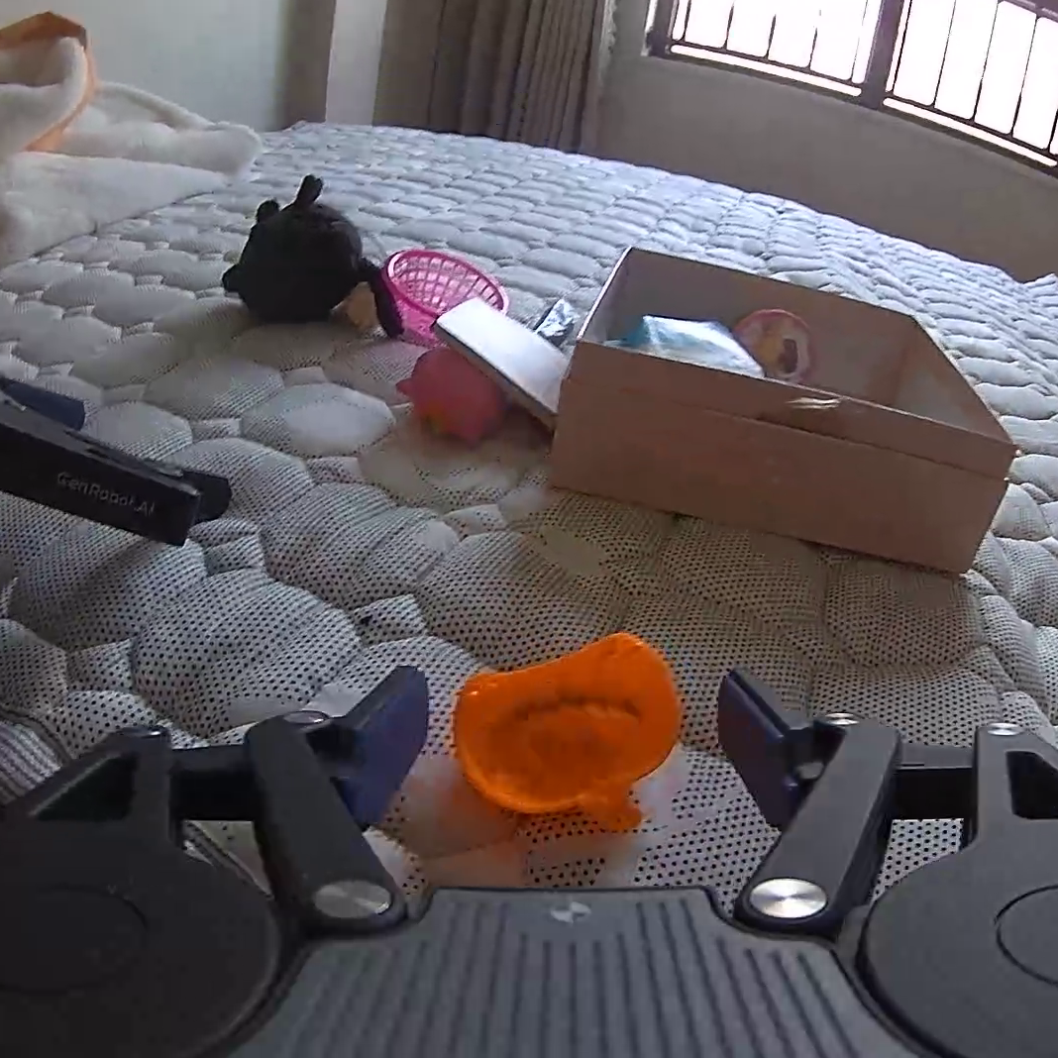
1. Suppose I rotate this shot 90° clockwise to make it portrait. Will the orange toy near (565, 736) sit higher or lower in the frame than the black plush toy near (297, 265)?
lower
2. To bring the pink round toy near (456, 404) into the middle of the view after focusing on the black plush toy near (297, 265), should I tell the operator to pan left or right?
right
